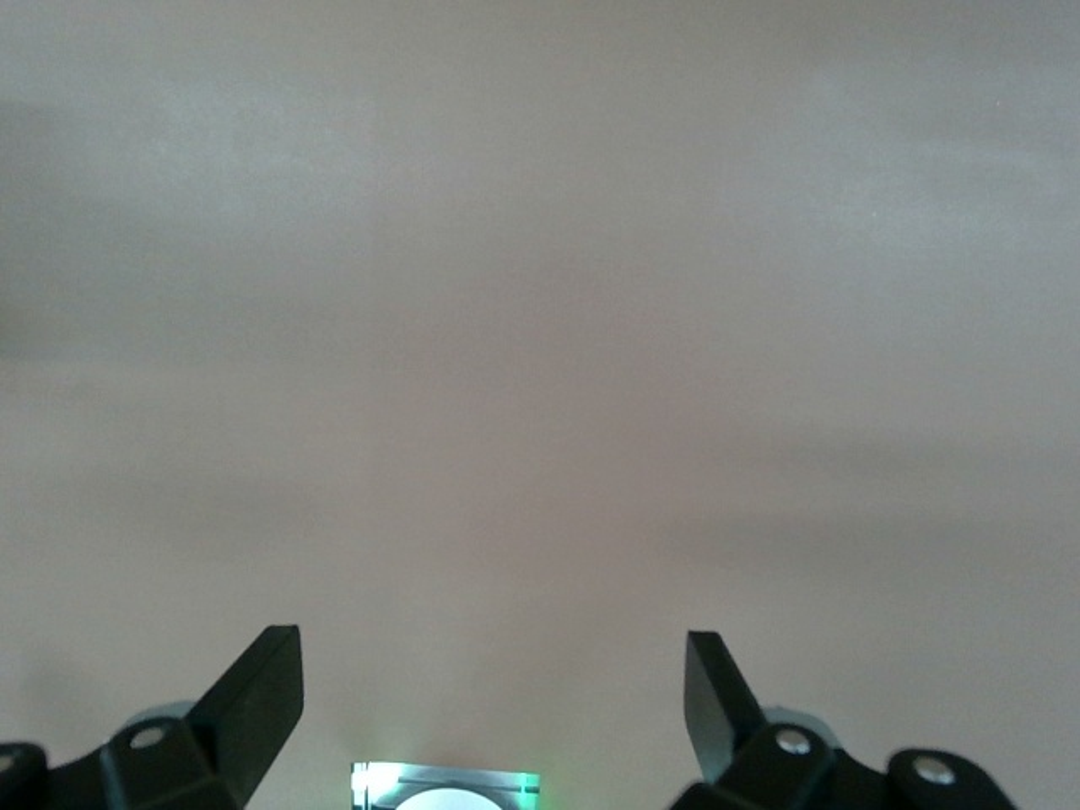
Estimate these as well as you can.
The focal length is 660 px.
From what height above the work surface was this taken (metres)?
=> It's 0.572 m up.
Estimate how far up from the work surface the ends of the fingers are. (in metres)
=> The drop is 0.425 m.
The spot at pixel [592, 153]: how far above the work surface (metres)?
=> It's 0.000 m up.
